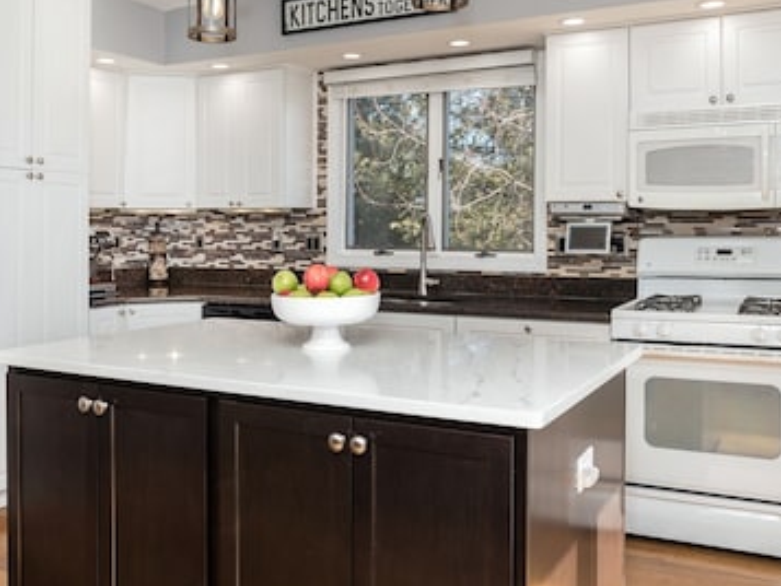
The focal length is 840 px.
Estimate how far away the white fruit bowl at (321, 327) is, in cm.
229.3
